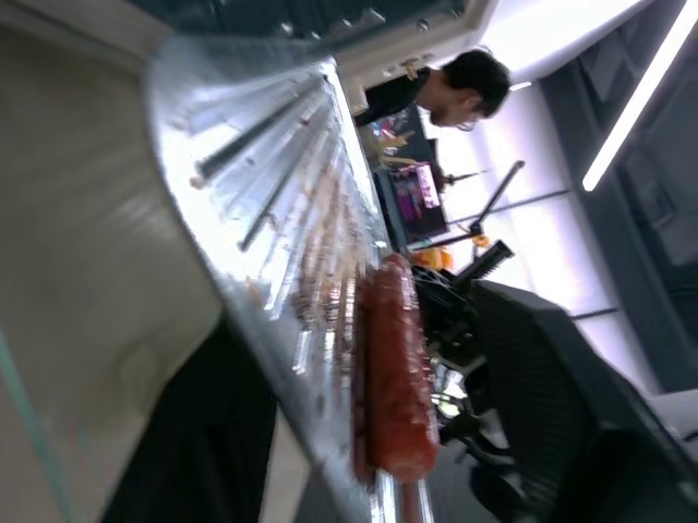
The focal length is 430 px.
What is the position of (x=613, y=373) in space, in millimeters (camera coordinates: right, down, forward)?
(40, 17, 65)

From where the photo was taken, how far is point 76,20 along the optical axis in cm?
15.5

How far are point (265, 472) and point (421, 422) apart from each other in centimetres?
3.3

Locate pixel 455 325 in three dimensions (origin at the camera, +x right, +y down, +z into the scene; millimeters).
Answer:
(74, 44, 301)

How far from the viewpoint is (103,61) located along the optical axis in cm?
16.9

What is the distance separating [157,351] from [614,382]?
154mm

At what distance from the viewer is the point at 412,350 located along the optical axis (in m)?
0.108

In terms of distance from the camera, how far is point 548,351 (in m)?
0.069

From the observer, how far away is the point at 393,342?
0.359 feet

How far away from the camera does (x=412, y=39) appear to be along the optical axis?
0.287 meters

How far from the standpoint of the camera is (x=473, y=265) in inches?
13.05

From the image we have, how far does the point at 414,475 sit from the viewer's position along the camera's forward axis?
0.089 m

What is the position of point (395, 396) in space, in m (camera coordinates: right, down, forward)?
(0.010, 0.030, 0.095)

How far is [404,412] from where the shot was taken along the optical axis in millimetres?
92
